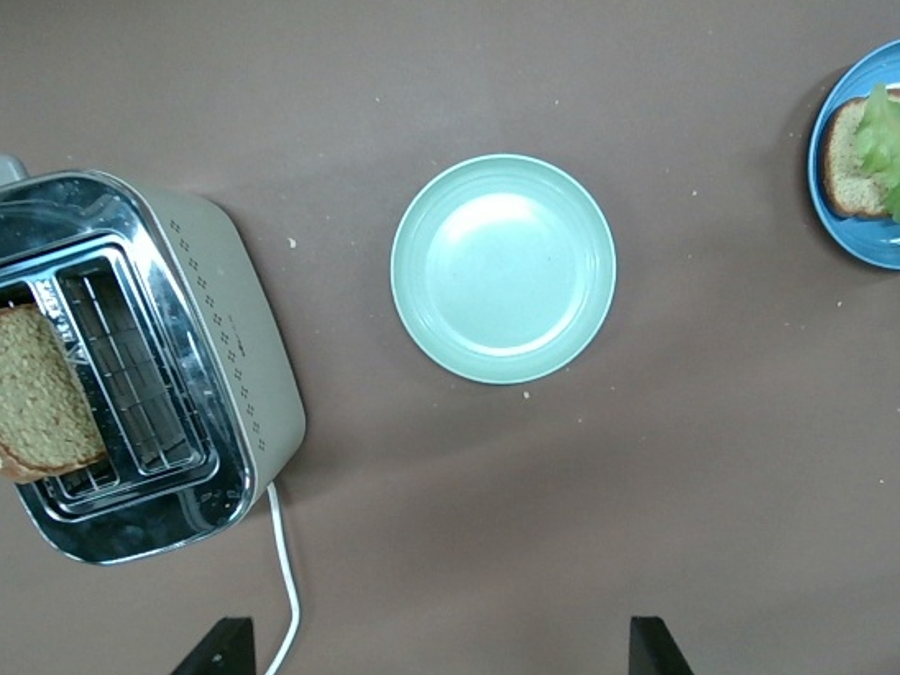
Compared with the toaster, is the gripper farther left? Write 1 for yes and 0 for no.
0
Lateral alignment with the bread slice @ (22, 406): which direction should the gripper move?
Left
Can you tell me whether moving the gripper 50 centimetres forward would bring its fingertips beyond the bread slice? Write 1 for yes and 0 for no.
1
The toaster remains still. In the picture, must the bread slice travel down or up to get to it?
Up
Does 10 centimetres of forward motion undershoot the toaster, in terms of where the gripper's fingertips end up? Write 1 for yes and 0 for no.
1
